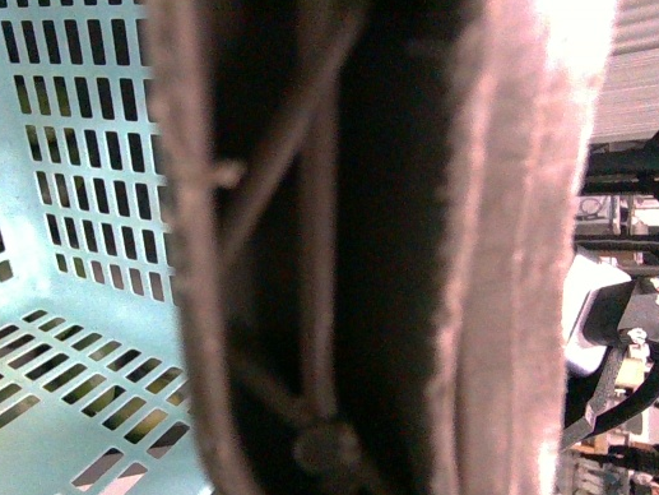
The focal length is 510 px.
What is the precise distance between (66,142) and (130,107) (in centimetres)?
4.8

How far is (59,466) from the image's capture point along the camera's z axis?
219 millimetres

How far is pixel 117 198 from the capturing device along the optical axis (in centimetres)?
28.5

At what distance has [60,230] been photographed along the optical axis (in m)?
0.311

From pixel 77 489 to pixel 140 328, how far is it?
0.115m

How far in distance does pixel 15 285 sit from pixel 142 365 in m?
0.104

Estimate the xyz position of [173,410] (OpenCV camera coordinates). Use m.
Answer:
(-0.079, 0.083, 0.254)

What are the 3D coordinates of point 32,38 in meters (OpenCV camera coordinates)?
(-0.157, -0.110, 0.262)

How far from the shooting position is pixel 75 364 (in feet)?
0.925

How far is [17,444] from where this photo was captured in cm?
22.9

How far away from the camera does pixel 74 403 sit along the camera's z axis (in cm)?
25.5

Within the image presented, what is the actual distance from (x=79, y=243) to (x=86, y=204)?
0.027m

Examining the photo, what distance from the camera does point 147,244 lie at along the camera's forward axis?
29.1cm

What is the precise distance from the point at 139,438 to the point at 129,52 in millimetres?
190

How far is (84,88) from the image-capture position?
265 mm

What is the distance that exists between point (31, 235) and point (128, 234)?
0.074 metres

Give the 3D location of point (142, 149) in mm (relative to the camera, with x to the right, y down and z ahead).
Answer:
(-101, -53, 271)

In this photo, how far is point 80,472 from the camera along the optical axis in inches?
8.50
